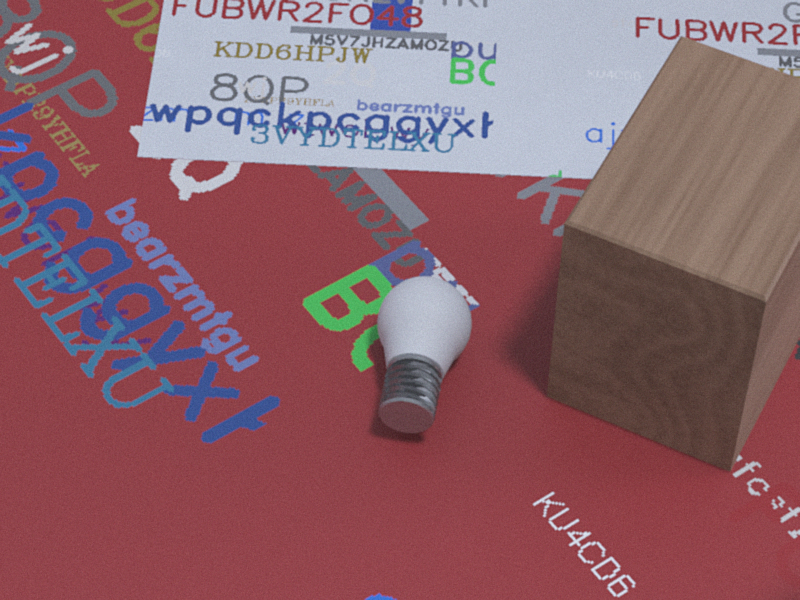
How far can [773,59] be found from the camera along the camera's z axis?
25.59 inches

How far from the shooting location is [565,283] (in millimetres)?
540

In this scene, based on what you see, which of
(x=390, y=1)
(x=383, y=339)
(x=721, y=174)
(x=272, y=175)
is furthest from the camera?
(x=390, y=1)

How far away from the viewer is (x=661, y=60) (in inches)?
25.56

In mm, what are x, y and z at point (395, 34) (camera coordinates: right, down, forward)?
(-1, -74, 655)

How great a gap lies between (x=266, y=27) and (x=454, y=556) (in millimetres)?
182

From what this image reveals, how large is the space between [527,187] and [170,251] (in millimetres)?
96

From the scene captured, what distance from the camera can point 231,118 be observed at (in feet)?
2.08

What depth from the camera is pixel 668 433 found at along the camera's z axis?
0.56 meters

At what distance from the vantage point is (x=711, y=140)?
1.772 ft

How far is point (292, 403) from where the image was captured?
57.4cm

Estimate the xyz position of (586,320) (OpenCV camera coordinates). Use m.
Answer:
(0.044, 0.005, 0.546)

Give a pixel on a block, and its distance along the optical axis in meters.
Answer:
[686, 259], 0.517 meters

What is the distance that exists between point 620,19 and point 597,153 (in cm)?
5.2

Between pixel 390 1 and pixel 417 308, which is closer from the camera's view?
pixel 417 308

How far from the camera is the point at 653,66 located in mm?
648

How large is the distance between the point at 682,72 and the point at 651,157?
29 mm

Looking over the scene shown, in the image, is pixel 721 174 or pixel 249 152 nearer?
pixel 721 174
